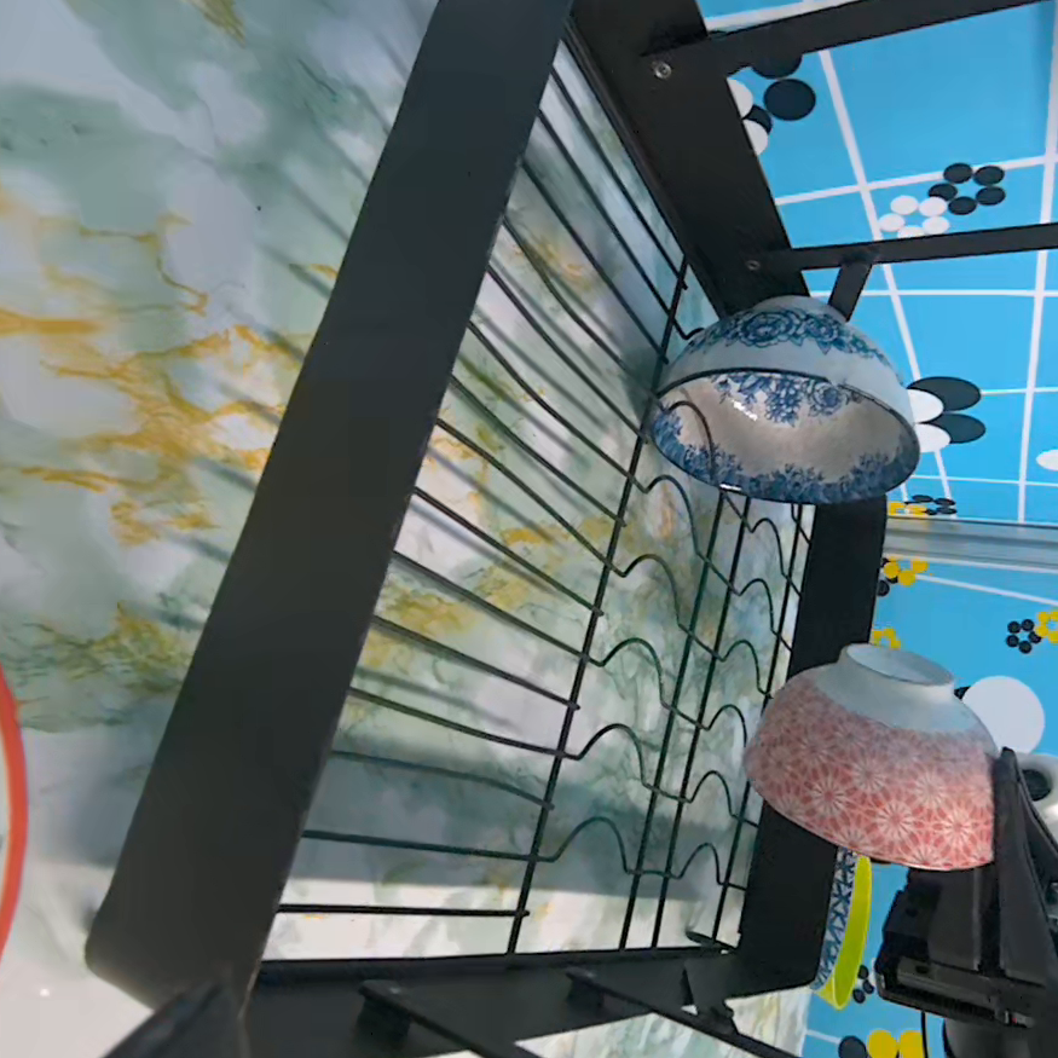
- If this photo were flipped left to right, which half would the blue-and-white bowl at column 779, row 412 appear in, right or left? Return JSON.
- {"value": "left"}
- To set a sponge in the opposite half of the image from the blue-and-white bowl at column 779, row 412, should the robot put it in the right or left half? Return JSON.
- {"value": "left"}
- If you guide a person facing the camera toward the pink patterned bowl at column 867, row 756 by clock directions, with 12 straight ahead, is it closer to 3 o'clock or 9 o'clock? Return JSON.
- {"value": "9 o'clock"}
